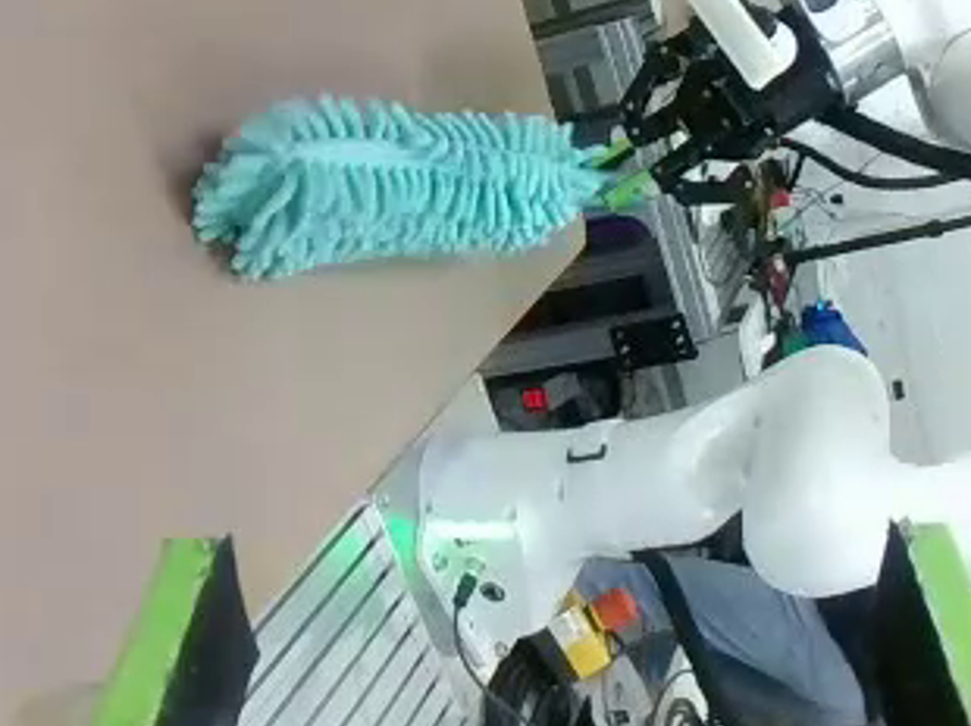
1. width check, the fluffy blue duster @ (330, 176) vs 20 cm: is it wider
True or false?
false
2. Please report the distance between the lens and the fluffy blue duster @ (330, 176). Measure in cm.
57.2
